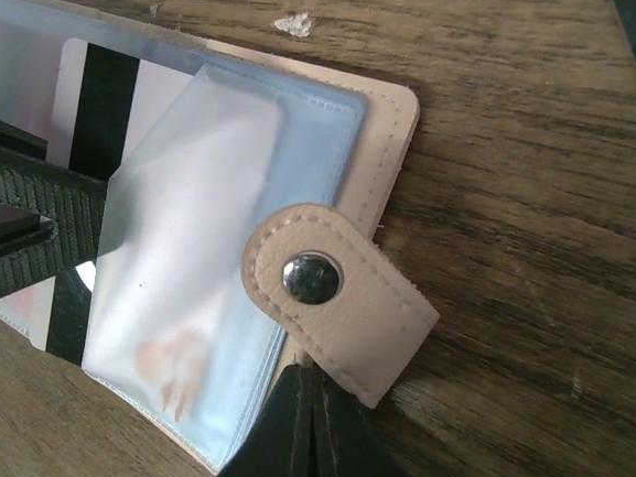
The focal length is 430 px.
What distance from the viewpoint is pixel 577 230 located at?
0.248 feet

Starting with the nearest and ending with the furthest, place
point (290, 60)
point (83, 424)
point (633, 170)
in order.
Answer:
point (633, 170)
point (290, 60)
point (83, 424)

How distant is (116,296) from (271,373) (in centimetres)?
4.4

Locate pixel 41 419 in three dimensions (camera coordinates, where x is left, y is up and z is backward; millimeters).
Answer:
(100, -65, -151)

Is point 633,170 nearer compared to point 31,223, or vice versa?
point 633,170

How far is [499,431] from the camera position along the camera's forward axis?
3.25 inches

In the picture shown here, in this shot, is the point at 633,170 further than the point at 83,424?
No

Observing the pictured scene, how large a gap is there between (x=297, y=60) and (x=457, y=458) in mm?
92

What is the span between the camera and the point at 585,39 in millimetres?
74

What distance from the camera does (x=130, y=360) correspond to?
0.109 m

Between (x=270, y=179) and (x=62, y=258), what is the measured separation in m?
0.055

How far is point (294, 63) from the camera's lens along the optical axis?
97mm

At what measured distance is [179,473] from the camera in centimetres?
12.1

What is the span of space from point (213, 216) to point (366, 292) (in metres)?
0.042

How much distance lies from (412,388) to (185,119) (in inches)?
3.02

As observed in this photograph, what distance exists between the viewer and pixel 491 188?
0.082m

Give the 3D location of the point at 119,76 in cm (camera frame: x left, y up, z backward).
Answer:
(4.6, 3.8, -9.8)

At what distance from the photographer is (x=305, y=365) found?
0.089 m

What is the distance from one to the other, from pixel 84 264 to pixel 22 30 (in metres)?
0.075

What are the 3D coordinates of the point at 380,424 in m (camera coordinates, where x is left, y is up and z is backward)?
(-0.013, -0.040, -0.093)

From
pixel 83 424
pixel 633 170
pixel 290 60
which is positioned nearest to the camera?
pixel 633 170

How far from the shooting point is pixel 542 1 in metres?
0.077
